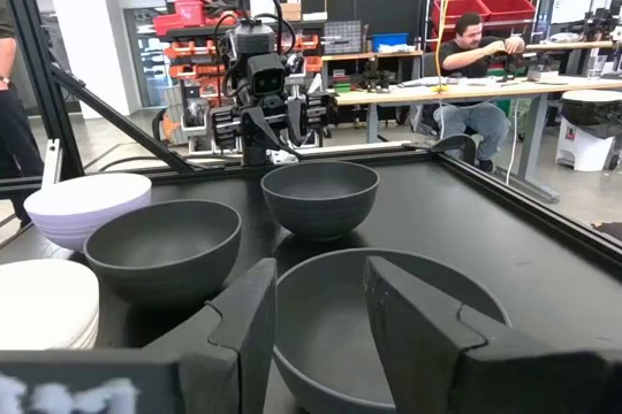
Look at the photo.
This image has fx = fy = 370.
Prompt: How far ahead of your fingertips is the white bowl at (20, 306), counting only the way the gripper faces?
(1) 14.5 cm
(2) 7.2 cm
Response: 1

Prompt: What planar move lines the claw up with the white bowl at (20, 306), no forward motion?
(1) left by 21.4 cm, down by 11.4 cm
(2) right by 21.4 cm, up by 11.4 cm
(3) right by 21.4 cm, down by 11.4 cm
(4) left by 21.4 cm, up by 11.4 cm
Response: 1

